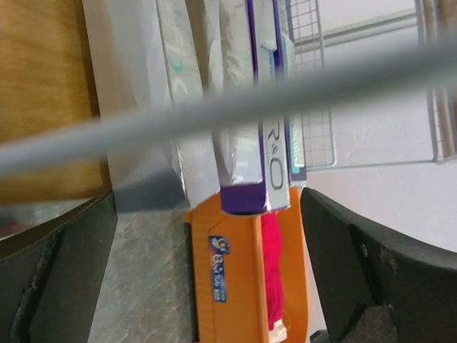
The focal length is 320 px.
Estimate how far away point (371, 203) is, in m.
0.687
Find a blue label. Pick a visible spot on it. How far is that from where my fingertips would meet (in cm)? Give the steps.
Where the fingertips would meet: pixel (208, 197), depth ≈ 14.9 cm
Blue label: pixel (219, 245), depth ≈ 57.2 cm
Ahead = object depth − fingertip depth = 57.2 − 14.9 = 42.3 cm
Right of the fingertips ≈ 1.4 cm
Down from the fingertips ≈ 13.9 cm
Total distance = √(ahead² + right² + down²) = √(42.3² + 1.4² + 13.9²) = 44.5 cm
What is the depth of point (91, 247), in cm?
11.6
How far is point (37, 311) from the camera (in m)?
0.080
